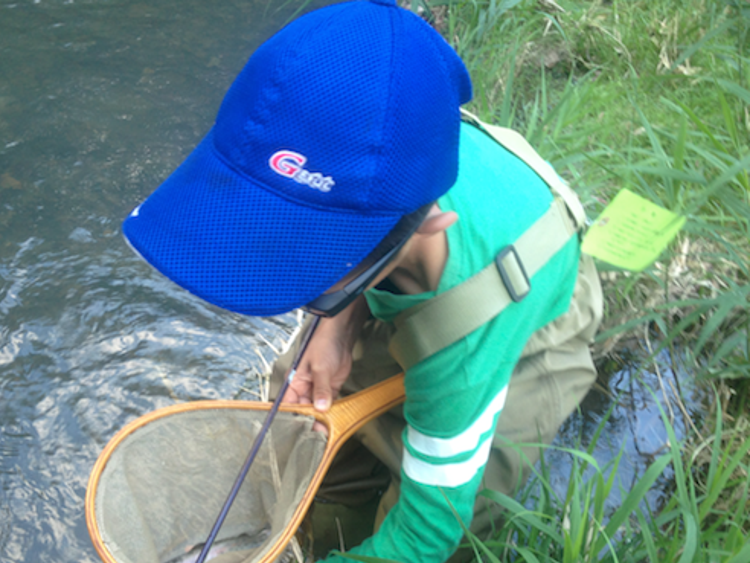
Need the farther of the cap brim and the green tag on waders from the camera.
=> The green tag on waders.
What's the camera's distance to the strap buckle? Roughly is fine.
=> 91 cm.
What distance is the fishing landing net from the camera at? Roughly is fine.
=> 112 cm.
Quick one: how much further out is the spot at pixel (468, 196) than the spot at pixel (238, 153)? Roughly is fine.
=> 17 cm.
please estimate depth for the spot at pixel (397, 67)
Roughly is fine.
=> 74 cm.
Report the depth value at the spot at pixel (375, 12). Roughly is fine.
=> 77 cm.
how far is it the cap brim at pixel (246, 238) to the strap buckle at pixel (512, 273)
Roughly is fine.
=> 28 cm.
